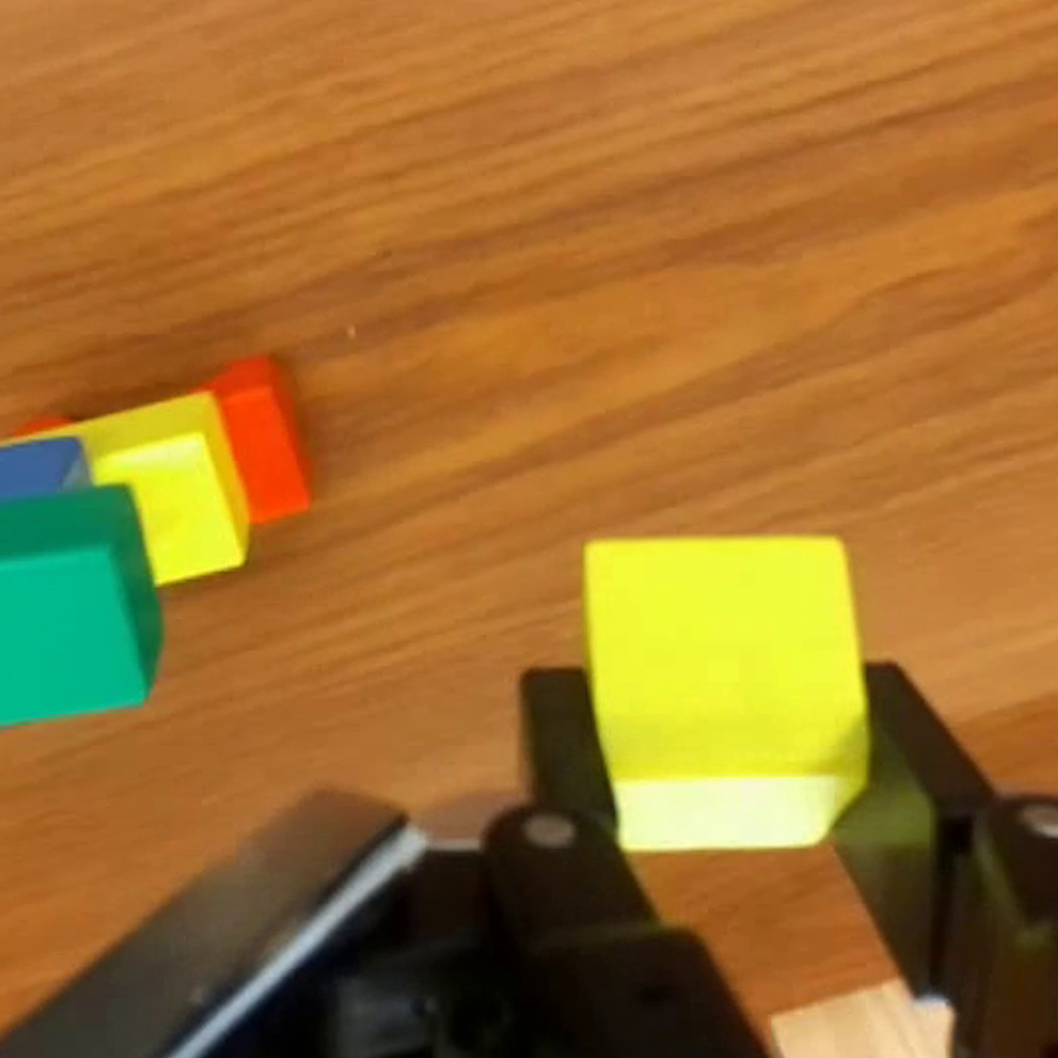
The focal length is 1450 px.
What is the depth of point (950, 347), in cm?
34.0
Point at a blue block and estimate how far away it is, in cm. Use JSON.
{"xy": [42, 467], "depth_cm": 25.9}
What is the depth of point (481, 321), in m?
0.33
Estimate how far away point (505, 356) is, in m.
0.33
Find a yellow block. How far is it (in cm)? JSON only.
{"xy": [718, 616], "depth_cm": 16.2}
